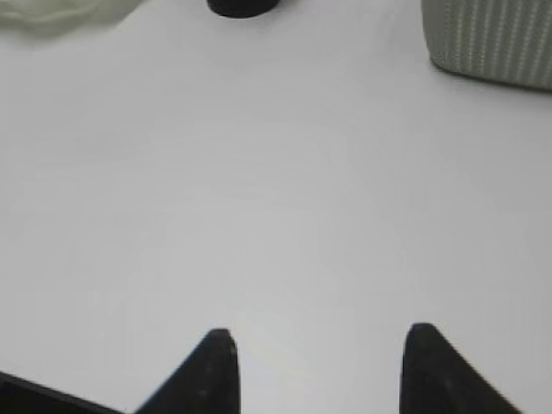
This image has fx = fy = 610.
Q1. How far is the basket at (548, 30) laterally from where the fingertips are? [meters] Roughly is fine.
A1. Right: 0.17 meters.

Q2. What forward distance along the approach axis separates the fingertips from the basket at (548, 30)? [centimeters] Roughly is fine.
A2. 37 centimeters.

